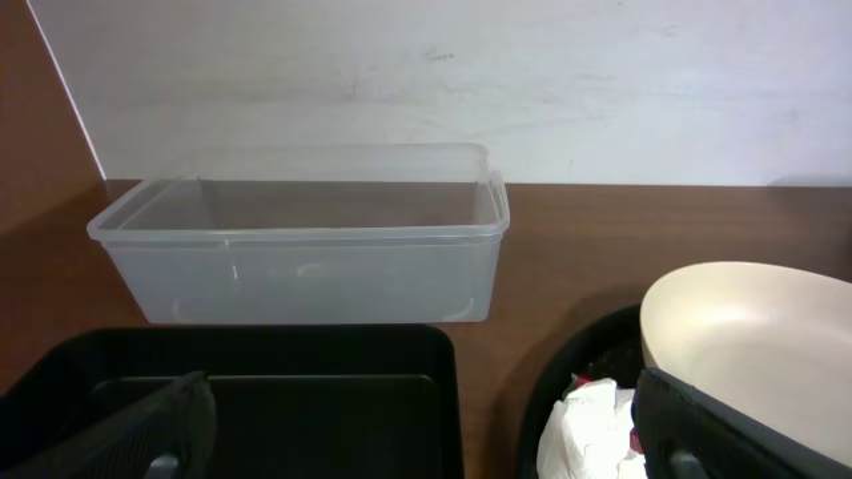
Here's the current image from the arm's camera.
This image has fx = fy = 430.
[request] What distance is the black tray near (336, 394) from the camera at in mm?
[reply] 297
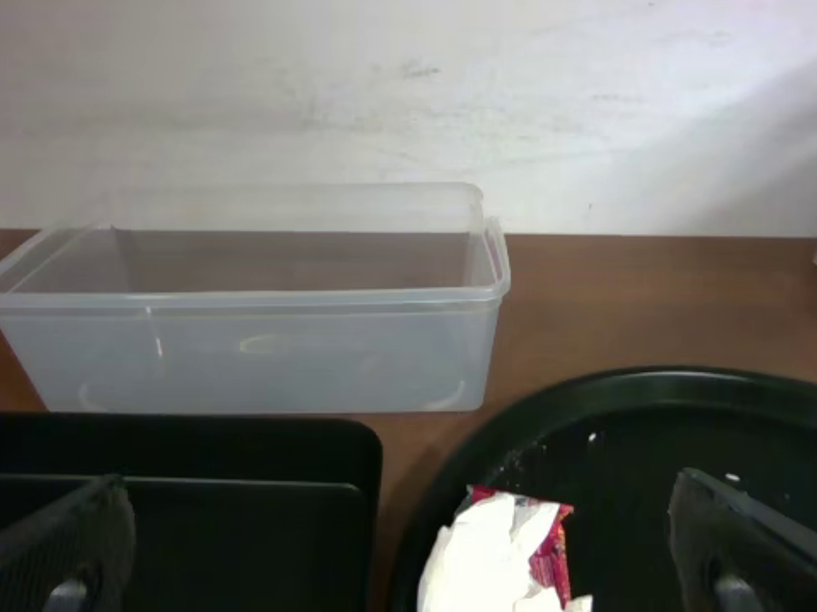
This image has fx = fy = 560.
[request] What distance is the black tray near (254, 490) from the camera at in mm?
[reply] 305
